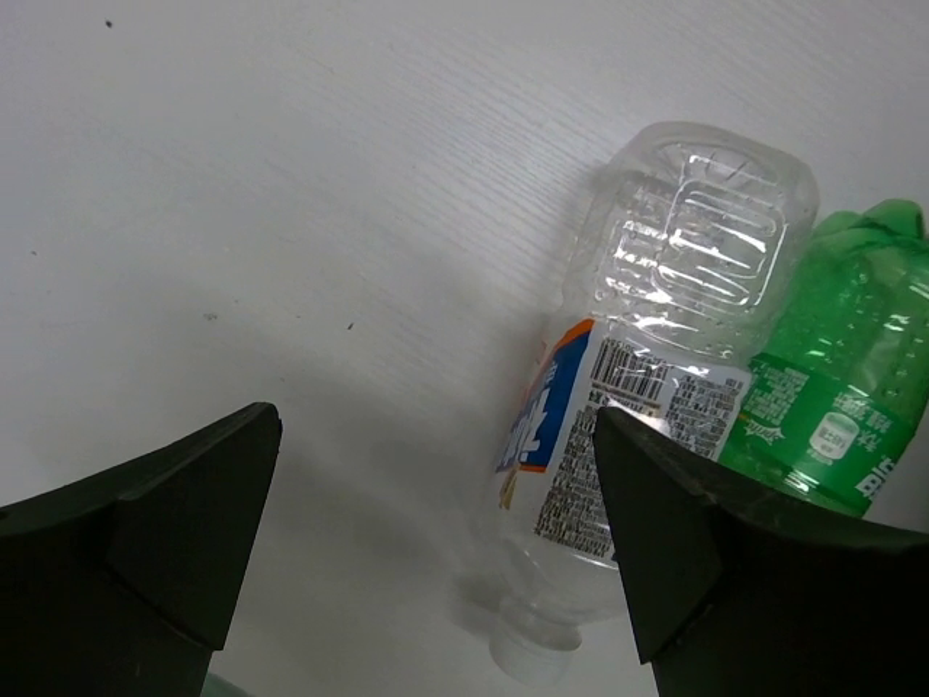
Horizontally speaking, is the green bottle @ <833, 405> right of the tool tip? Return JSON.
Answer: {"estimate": true}
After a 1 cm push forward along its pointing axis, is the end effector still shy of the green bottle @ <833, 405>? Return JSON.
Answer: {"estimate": true}
